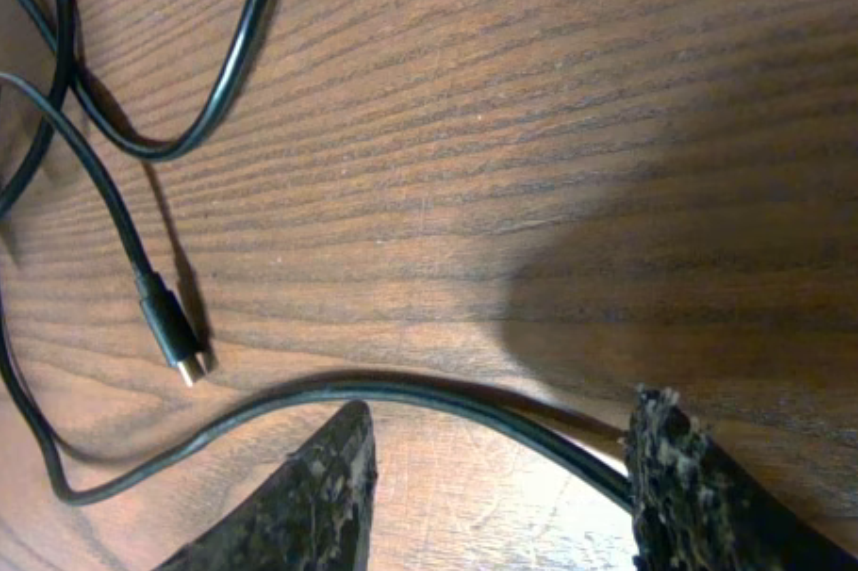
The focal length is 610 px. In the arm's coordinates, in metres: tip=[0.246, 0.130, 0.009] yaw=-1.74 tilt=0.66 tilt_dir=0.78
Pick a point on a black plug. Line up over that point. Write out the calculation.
Black plug: pixel (174, 332)
Where the gripper would land: (551, 418)
Gap right in the image ≈ -0.113 m
Gap up in the image ≈ 0.003 m
Image right, in the arm's axes = (cos(yaw), sin(yaw)) = (cos(-1.74), sin(-1.74)) = (-0.168, -0.986)
Image up, in the arm's axes = (-sin(yaw), cos(yaw)) = (0.986, -0.168)
Move = gap right · image right + gap up · image up = -0.113 · (-0.168, -0.986) + 0.003 · (0.986, -0.168) = (0.022, 0.111) m
New position = tip + move = (0.246, 0.130) + (0.022, 0.111) = (0.268, 0.241) m
Distance to move = √(0.022² + 0.111²) = 0.113 m
Lined up before the move (within 0.02 m)? 0.113 ≥ 0.02, so no
